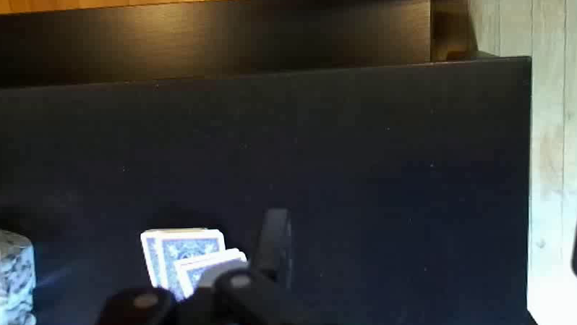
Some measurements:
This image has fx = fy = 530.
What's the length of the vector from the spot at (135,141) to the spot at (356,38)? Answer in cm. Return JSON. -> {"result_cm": 25.1}
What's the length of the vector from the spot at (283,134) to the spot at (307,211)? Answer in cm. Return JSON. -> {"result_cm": 7.4}
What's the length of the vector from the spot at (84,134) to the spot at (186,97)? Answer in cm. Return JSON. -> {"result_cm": 11.6}
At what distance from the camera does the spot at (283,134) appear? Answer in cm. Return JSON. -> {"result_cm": 48.1}
